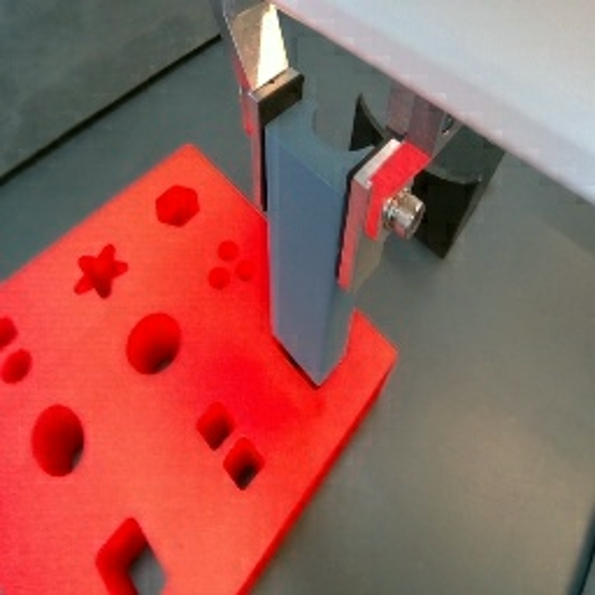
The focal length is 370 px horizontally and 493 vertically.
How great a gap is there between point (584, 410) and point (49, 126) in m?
0.537

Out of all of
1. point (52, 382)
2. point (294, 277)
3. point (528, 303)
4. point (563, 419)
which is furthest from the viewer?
point (528, 303)

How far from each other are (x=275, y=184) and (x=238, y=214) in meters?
0.161

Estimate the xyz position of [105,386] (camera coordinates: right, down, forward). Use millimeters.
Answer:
(-116, 41, 228)

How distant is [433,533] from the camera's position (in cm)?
24.4

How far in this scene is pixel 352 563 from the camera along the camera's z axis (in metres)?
0.235

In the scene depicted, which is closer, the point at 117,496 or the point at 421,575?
the point at 117,496

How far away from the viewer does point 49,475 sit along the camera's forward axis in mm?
205

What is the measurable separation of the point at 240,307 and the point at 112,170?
222 millimetres

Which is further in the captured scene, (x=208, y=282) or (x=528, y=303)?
(x=528, y=303)

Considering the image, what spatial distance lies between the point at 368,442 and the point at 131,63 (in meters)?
0.408

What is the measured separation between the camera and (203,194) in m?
0.299

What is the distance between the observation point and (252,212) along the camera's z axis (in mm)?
293

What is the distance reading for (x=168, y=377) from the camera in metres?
0.232

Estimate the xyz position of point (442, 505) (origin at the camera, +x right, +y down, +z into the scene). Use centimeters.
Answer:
(10.6, 10.7, 25.1)

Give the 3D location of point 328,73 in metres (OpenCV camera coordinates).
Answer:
(0.049, -0.219, 0.466)

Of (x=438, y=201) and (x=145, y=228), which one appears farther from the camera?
(x=438, y=201)

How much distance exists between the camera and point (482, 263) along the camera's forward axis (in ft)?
1.127

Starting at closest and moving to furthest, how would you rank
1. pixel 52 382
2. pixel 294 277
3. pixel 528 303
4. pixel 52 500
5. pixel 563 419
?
pixel 294 277
pixel 52 500
pixel 52 382
pixel 563 419
pixel 528 303

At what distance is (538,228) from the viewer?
364mm

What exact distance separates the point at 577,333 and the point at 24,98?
553 mm

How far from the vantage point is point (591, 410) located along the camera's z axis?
0.284 m

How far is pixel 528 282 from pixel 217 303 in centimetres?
28.5
